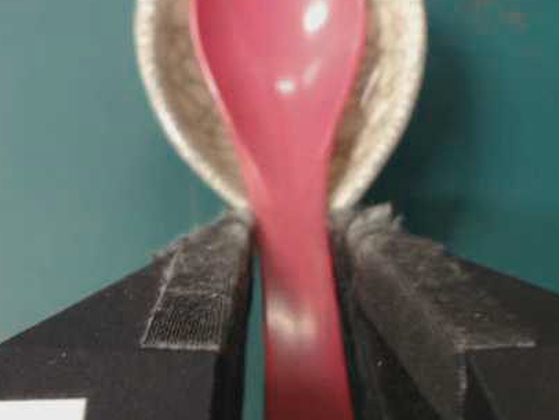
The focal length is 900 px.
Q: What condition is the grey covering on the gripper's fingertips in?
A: Worn and frayed
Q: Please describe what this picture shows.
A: A reddish-pink spoon lies between two dark gripper fingers, with its head over a cream-coloured bowl on a teal surface.
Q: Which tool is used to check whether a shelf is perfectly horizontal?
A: A spirit level
Q: The spoon at (278, 24) to the point at (254, 8), how far? In millimeters, please. No need to be exact. Say it as you would aloud.
A: six millimetres
Q: please estimate depth for the spoon at (278, 24)
In millimeters, please. No need to be exact. Say it as you would aloud.
A: one hundred ninety-four millimetres
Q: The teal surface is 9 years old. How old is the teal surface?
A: The teal surface is 9 years old.
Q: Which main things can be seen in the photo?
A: A reddish-pink spoon, a cream bowl, dark gripper fingers
